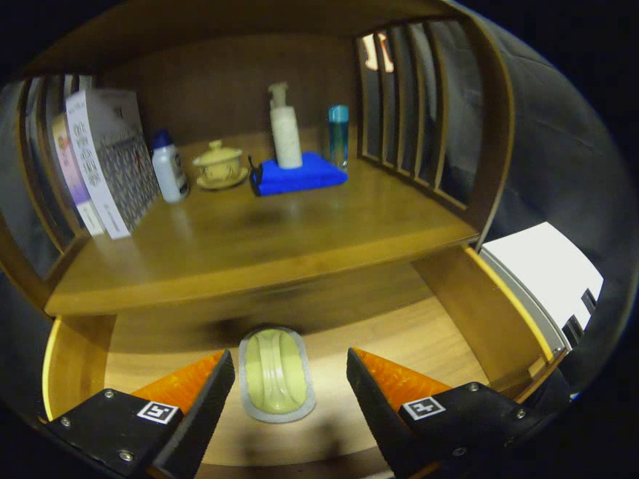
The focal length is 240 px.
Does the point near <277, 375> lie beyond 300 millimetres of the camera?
No.
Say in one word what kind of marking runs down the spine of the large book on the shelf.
writing
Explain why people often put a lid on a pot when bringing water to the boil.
A lid traps heat and steam, so the water boils faster and uses less energy.
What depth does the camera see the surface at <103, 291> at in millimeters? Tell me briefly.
164 millimetres, roughly.
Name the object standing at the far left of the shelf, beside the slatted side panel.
books
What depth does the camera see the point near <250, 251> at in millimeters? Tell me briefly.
224 millimetres.
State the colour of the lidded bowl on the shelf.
pale yellow
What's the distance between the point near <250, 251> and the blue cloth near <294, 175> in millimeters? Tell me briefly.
About 173 millimetres apart.
